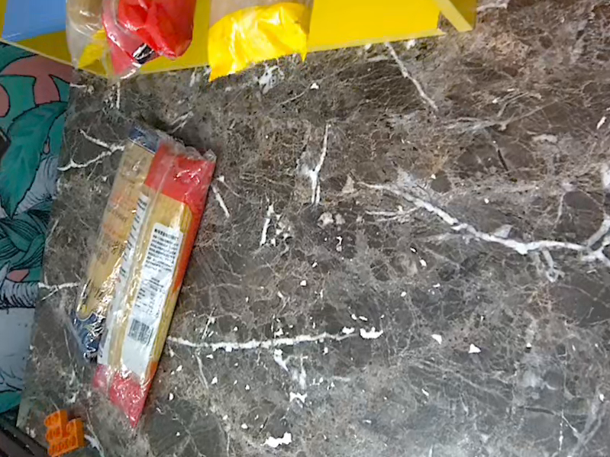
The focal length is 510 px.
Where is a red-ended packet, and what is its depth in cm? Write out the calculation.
Location: (180, 175)
Opposite edges: (112, 403), (188, 148)
Apparent size = sqrt((188 - 112)**2 + (403 - 148)**2) = 266 px
True size ~ 28.0 cm
Distance = focal length * true size / apparent size = 510 * 28.0 / 266 = 53.7 cm
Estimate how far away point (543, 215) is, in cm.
36.0
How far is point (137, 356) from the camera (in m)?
0.560
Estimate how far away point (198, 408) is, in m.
0.533
